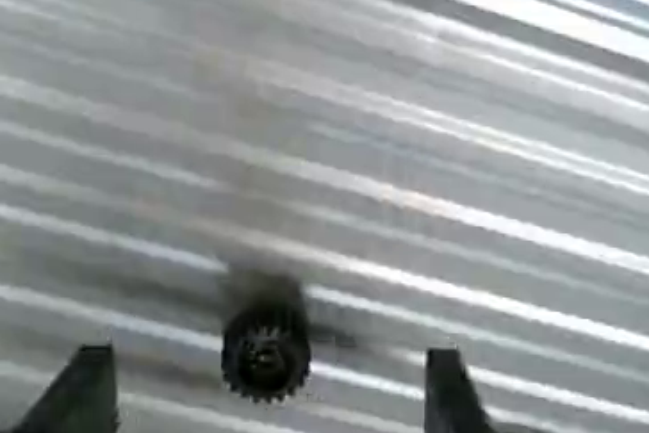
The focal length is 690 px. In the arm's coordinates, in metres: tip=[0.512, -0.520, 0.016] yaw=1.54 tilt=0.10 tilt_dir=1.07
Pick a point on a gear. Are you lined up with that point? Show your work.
Gear: at (264, 359)
Where the gripper would land: (272, 360)
Gap right in the image ~ -0.002 m
Gap up in the image ~ 0.000 m
Image right, in the arm's axes = (cos(yaw), sin(yaw)) = (cos(1.54), sin(1.54)) = (0.031, 1.000)
Image up, in the arm's axes = (-sin(yaw), cos(yaw)) = (-1.000, 0.031)
Move = gap right * image right + gap up * image up = -0.002 * (0.031, 1.000) + 0.000 * (-1.000, 0.031) = (0.000, -0.002) m
Goal = tip + move = (0.512, -0.520) + (0.000, -0.002) = (0.512, -0.522) m
Length of the move = sqrt(0.000**2 + (-0.002)**2) = 0.002 m
Lined up (within 0.02 m)? 0.002 < 0.02, so yes
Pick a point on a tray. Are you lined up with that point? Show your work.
Tray: at (115, 65)
Where the gripper would land: (272, 360)
Gap right in the image ~ -0.034 m
Gap up in the image ~ 0.068 m
Image right, in the arm's axes = (cos(yaw), sin(yaw)) = (cos(1.54), sin(1.54)) = (0.031, 1.000)
Image up, in the arm's axes = (-sin(yaw), cos(yaw)) = (-1.000, 0.031)
Move = gap right * image right + gap up * image up = -0.034 * (0.031, 1.000) + 0.068 * (-1.000, 0.031) = (-0.069, -0.032) m
Goal = tip + move = (0.512, -0.520) + (-0.069, -0.032) = (0.443, -0.552) m
Length of the move = sqrt((-0.069)**2 + (-0.032)**2) = 0.076 m
Lined up (within 0.02 m)? 0.076 >= 0.02, so no
